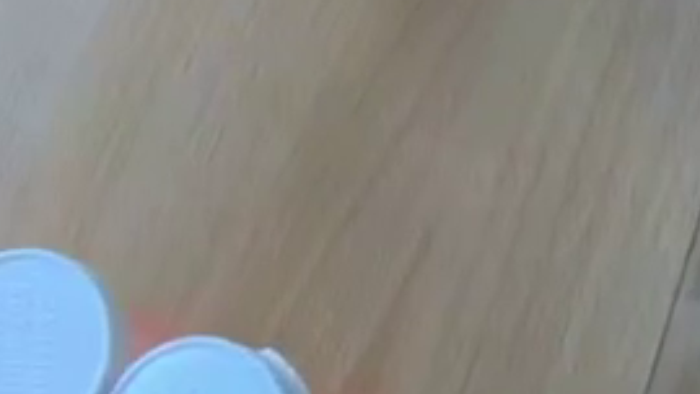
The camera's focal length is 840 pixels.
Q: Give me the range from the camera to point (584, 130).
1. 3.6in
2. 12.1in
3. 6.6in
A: 3.
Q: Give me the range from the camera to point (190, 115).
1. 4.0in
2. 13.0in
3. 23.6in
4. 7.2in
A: 4.
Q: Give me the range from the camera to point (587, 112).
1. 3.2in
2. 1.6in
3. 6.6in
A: 3.
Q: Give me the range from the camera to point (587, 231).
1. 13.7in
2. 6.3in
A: 2.
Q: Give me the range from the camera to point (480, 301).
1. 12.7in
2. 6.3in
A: 2.
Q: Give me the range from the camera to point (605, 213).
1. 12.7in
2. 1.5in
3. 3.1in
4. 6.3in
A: 4.
